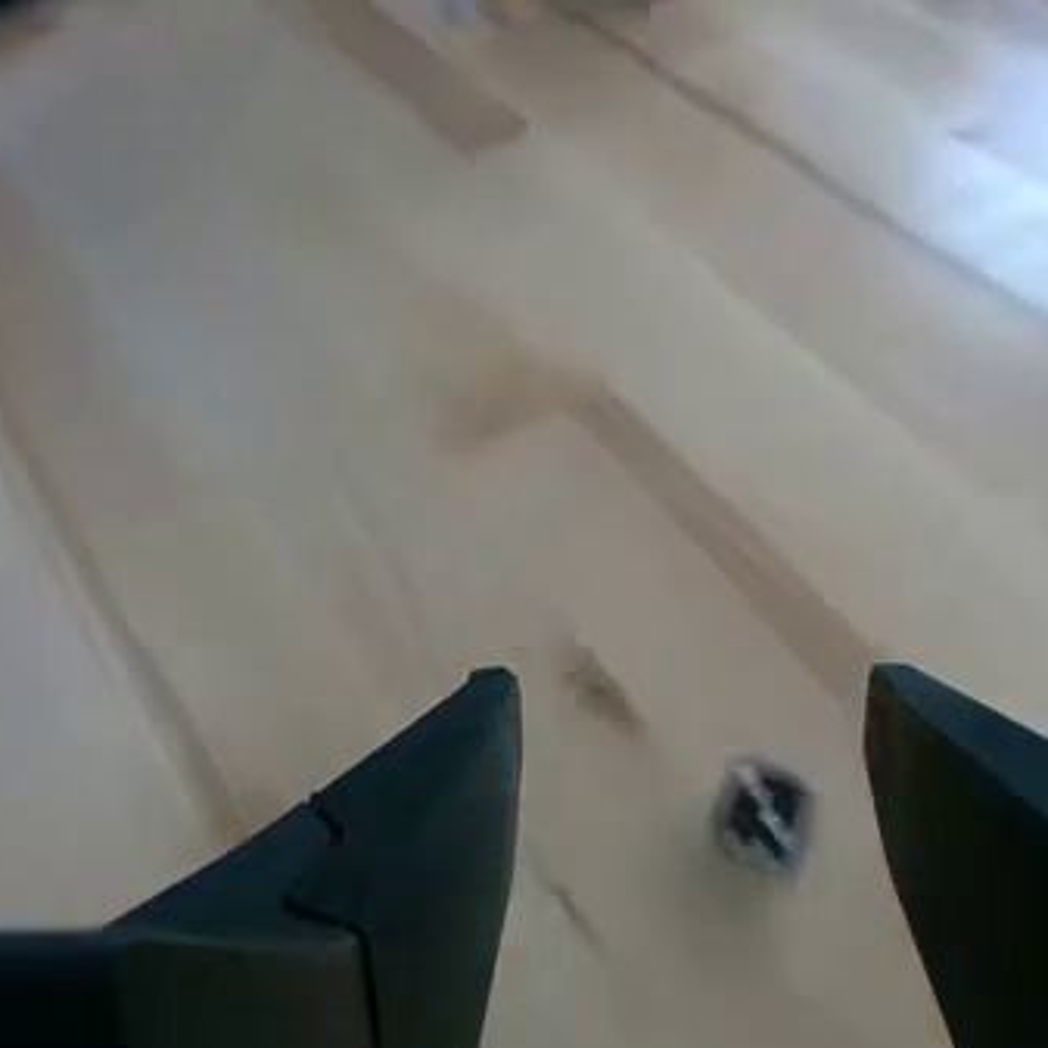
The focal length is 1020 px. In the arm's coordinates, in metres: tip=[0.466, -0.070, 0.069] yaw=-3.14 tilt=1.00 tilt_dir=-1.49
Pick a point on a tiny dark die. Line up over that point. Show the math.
Tiny dark die: at (763, 813)
Spot straight below the gripper: (738, 931)
Gap right in the image ≈ 0.005 m
Gap up in the image ≈ 0.019 m
Image right, in the arm's axes = (cos(yaw), sin(yaw)) = (cos(-3.14), sin(-3.14)) = (-1.000, -0.002)
Image up, in the arm's axes = (-sin(yaw), cos(yaw)) = (0.002, -1.000)
Move = gap right × image right + gap up × image up = 0.005 × (-1.000, -0.002) + 0.019 × (0.002, -1.000) = (-0.005, -0.019) m
Target = tip + move = (0.466, -0.070) + (-0.005, -0.019) = (0.461, -0.089) m
Distance to move = √((-0.005)² + (-0.019)²) = 0.01965 m
Lined up already (within 0.02 m)? 0.01965 < 0.02, so yes
